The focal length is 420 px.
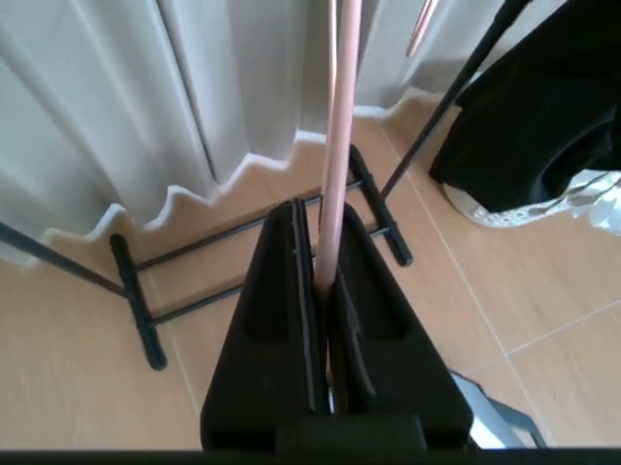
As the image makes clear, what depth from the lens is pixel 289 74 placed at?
941 millimetres

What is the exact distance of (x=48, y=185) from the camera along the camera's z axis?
0.863 metres

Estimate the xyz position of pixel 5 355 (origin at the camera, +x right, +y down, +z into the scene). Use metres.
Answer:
(-0.872, 0.355, 1.122)

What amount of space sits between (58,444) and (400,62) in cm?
135.4

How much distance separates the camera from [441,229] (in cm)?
133.2

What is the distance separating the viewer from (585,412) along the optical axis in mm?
1171

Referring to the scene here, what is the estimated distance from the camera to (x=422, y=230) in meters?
1.327

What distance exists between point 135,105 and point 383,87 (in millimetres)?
716

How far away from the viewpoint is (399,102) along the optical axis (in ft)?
4.451

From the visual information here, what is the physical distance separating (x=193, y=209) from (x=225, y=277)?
23.6 cm

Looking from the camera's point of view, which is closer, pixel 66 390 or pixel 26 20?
pixel 26 20

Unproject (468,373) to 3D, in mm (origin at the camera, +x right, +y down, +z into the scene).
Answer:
(432, 390, 1183)

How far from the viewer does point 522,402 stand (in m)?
1.166

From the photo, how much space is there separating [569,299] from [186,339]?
1120mm

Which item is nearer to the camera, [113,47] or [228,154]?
[113,47]

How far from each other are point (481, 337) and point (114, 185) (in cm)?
106.1

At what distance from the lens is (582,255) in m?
1.332

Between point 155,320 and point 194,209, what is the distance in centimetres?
35.0

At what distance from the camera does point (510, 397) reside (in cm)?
116.9

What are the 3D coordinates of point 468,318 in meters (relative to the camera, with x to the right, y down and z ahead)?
(0.450, 0.247, 1.236)

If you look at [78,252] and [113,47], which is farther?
[78,252]
